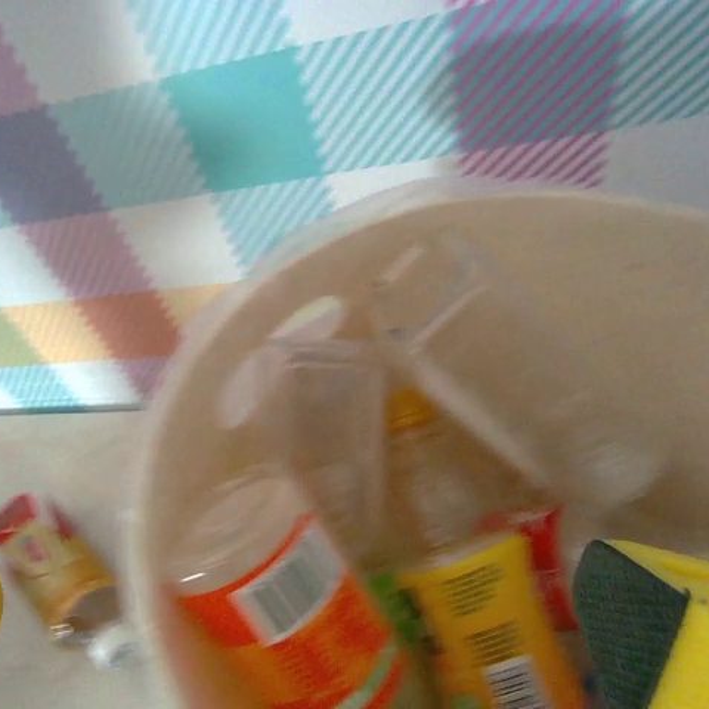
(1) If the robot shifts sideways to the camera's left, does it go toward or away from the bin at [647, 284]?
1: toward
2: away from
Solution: 2
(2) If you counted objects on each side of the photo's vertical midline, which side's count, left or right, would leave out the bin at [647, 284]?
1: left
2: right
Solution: 1
